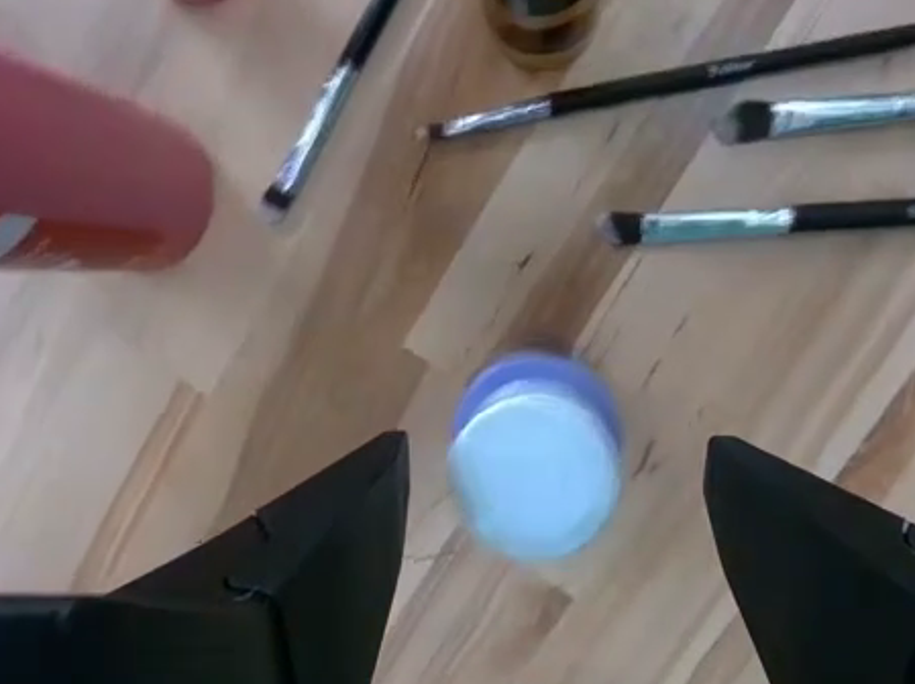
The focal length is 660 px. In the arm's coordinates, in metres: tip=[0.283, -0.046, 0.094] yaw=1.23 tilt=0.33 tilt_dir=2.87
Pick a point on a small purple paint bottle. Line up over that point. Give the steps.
Small purple paint bottle: at (536, 457)
Going straight down, the gripper lands at: (560, 476)
Gap right in the image ≈ -0.004 m
Gap up in the image ≈ 0.004 m
Image right, in the arm's axes = (cos(yaw), sin(yaw)) = (cos(1.23), sin(1.23)) = (0.334, 0.942)
Image up, in the arm's axes = (-sin(yaw), cos(yaw)) = (-0.942, 0.334)
Move = gap right × image right + gap up × image up = -0.004 × (0.334, 0.942) + 0.004 × (-0.942, 0.334) = (-0.005, -0.002) m
Target = tip + move = (0.283, -0.046) + (-0.005, -0.002) = (0.278, -0.048) m
Distance to move = √((-0.005)² + (-0.002)²) = 0.005 m
Lined up to begin with (within 0.02 m)? 0.005 < 0.02, so yes
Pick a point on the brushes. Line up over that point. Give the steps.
Brushes: at (860, 220)
Going straight down, the gripper lands at: (560, 476)
Gap right in the image ≈ 0.089 m
Gap up in the image ≈ 0.056 m
Image right, in the arm's axes = (cos(yaw), sin(yaw)) = (cos(1.23), sin(1.23)) = (0.334, 0.942)
Image up, in the arm's axes = (-sin(yaw), cos(yaw)) = (-0.942, 0.334)
Move = gap right × image right + gap up × image up = 0.089 × (0.334, 0.942) + 0.056 × (-0.942, 0.334) = (-0.023, 0.103) m
Target = tip + move = (0.283, -0.046) + (-0.023, 0.103) = (0.260, 0.057) m
Distance to move = √((-0.023)² + 0.103²) = 0.106 m
Lined up to begin with (within 0.02 m)? 0.106 ≥ 0.02, so no
